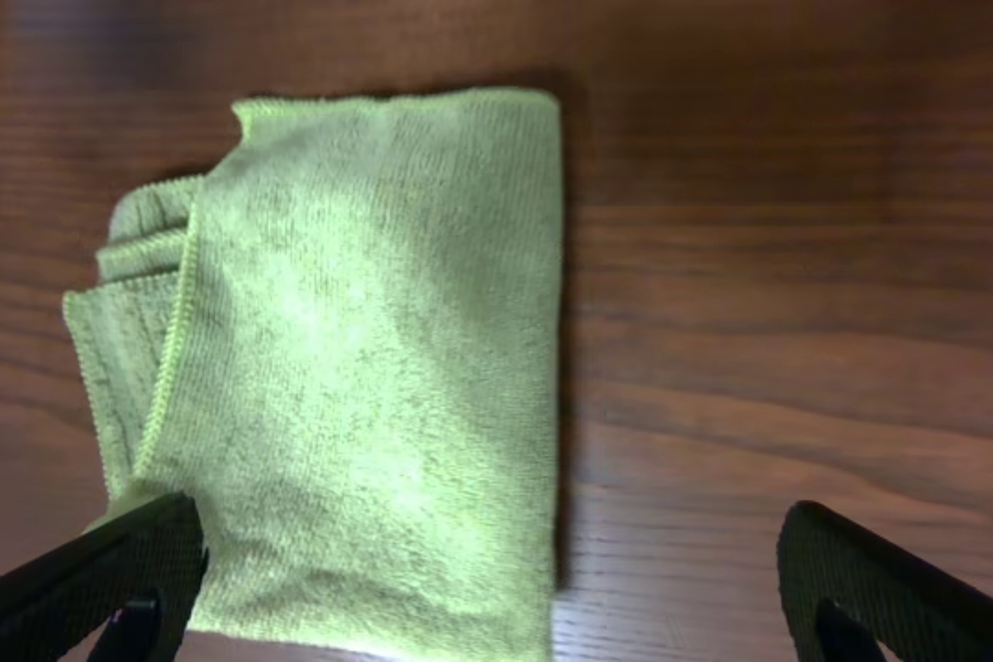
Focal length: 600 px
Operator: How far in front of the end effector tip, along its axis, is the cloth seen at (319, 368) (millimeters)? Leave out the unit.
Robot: 90
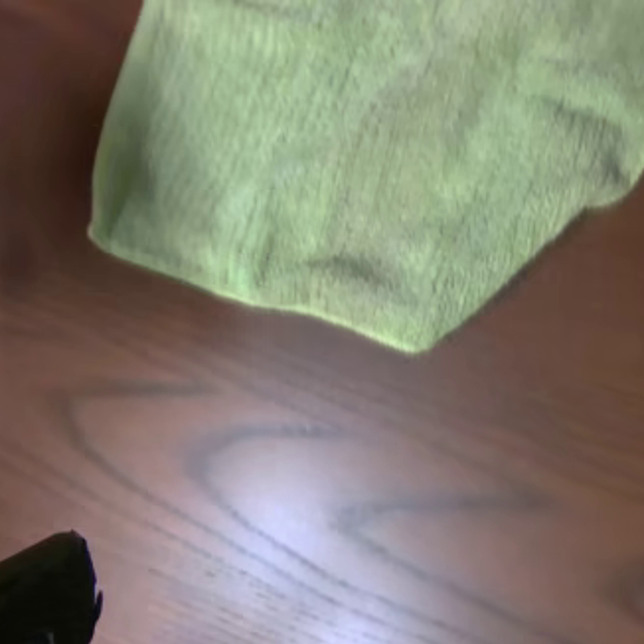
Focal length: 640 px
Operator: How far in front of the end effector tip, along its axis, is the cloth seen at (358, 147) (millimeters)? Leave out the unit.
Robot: 279
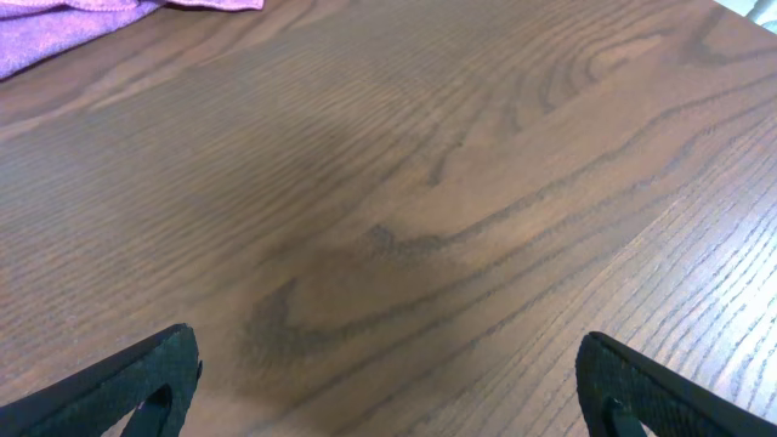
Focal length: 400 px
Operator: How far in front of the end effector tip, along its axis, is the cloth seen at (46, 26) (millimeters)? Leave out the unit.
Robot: 227
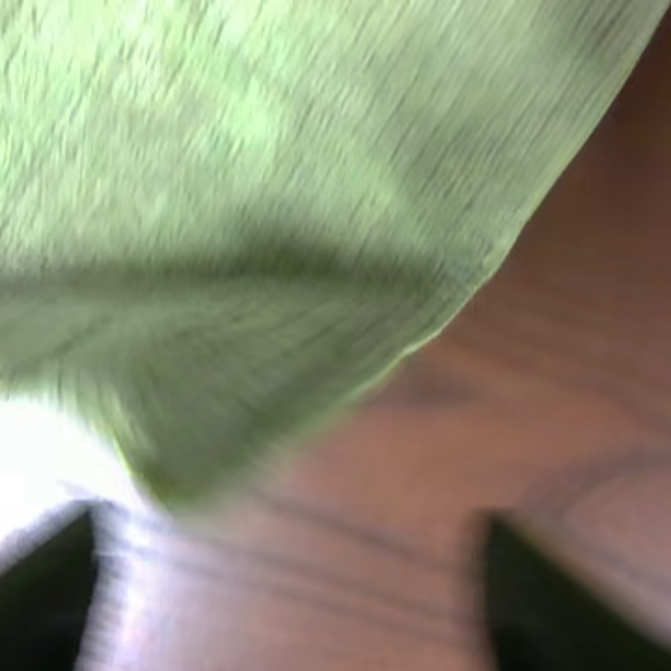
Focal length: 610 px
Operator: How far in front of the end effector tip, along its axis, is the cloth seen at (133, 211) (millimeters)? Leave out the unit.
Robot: 126
